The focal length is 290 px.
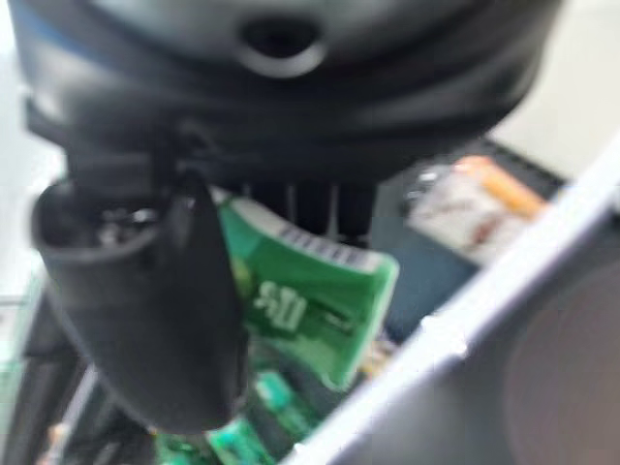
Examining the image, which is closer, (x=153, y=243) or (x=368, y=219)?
(x=153, y=243)

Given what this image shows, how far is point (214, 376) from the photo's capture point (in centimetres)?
6.8

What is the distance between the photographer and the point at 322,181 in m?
0.078

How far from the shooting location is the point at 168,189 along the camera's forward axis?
0.174 ft

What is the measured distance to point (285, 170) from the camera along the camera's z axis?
72 mm

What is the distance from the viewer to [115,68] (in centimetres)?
4.4

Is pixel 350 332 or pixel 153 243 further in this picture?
pixel 350 332

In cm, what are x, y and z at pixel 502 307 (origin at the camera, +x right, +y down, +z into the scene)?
(14.4, 4.9, 21.9)

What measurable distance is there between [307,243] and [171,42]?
55 mm

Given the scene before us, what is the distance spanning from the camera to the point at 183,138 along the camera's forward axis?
52 mm

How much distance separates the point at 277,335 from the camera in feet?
0.282

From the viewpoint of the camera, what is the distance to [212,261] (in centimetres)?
6.2

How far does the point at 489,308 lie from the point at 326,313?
0.192 metres

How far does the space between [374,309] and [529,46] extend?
64 millimetres

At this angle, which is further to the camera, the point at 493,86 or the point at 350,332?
the point at 350,332

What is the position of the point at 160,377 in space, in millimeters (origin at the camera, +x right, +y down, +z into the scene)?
(-31, 28, 61)

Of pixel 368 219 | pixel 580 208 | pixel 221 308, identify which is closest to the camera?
pixel 221 308

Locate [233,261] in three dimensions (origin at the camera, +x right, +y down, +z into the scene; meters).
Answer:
(-0.021, 0.005, 0.082)

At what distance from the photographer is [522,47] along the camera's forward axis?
5.2 centimetres

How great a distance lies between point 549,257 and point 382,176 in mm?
207

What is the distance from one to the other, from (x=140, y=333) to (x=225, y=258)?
2.3 cm

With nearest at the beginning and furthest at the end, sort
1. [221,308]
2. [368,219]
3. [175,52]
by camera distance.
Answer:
[175,52] < [221,308] < [368,219]

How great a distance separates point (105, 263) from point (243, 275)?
38mm
